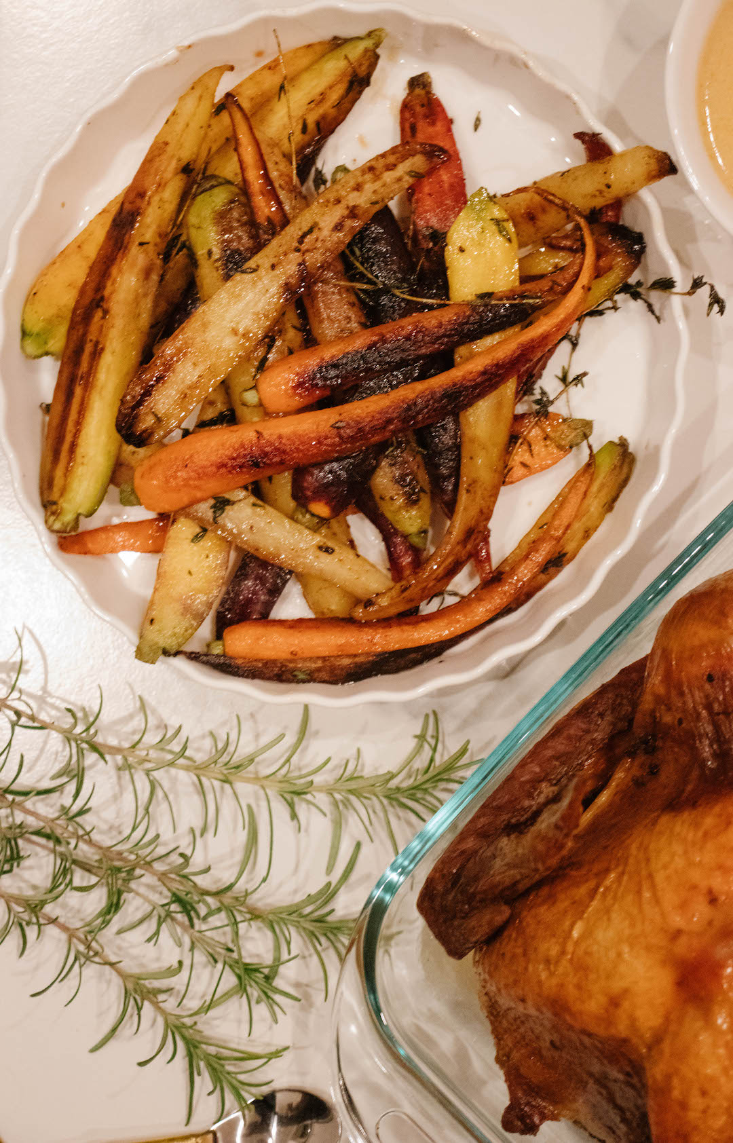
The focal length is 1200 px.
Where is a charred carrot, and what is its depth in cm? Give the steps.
Position in the image: (348, 421)
Endpoints: (142, 499), (581, 311)
Span in the image = √((581 - 142)² + (499 - 311)²) = 478 px
Physical span ≈ 16.5 cm
Distance = focal length × physical span / span in the image = 1200 × 16.5 / 478 = 41.4 cm
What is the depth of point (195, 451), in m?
0.416
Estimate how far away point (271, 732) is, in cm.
48.6
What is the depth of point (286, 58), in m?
0.440
